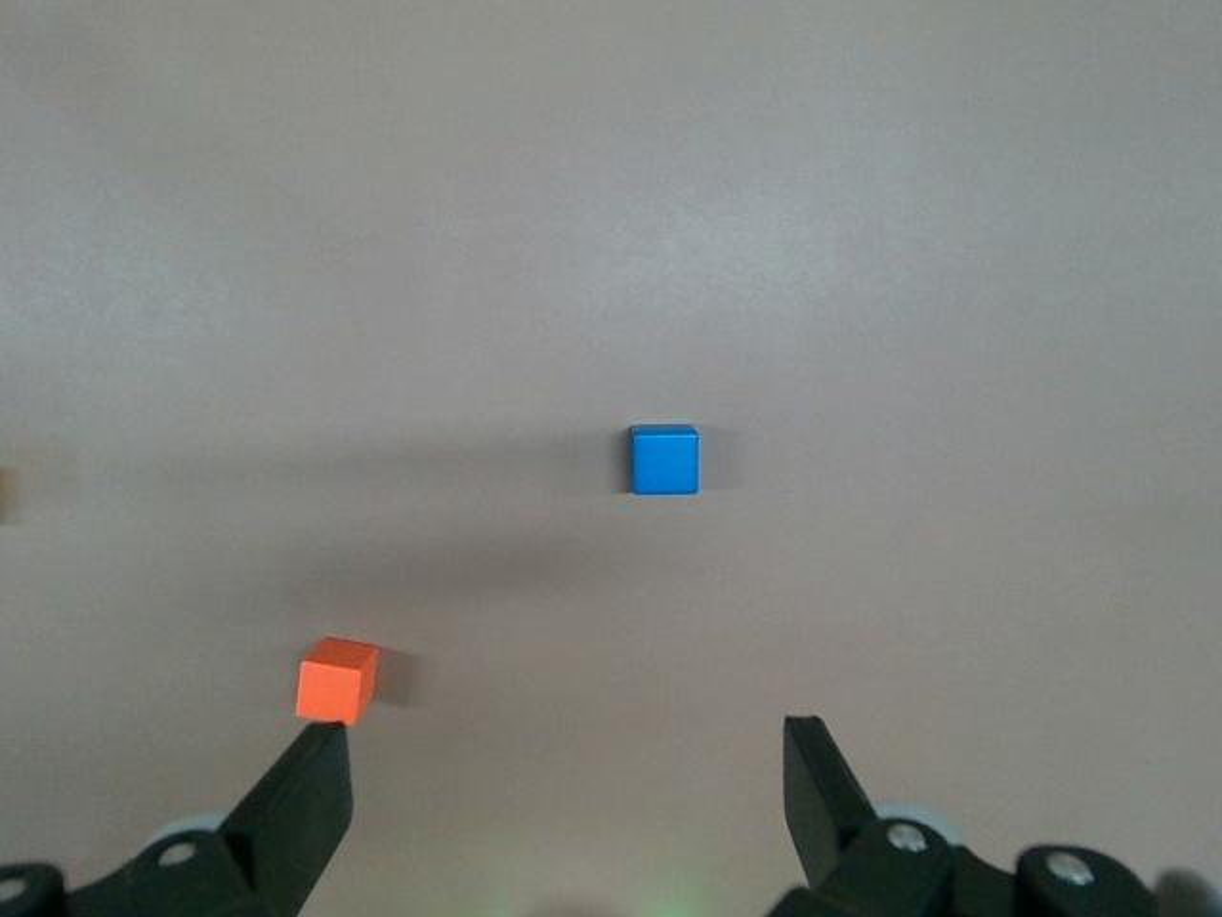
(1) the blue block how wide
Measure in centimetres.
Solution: 5.0
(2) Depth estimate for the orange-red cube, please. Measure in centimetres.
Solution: 59.7
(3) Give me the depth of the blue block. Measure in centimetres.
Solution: 56.5
